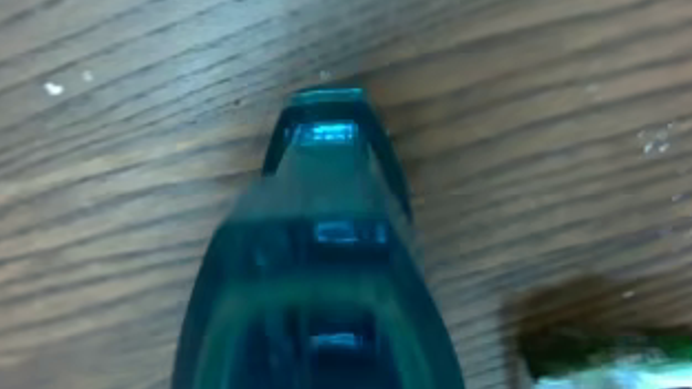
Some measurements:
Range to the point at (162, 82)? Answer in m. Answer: 0.20 m
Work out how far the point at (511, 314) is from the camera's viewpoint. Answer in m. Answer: 0.22 m
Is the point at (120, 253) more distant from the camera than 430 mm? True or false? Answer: False
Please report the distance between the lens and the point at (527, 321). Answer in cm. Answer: 22 cm
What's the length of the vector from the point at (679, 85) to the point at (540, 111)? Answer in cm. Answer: 4 cm
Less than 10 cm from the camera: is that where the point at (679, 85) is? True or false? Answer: False
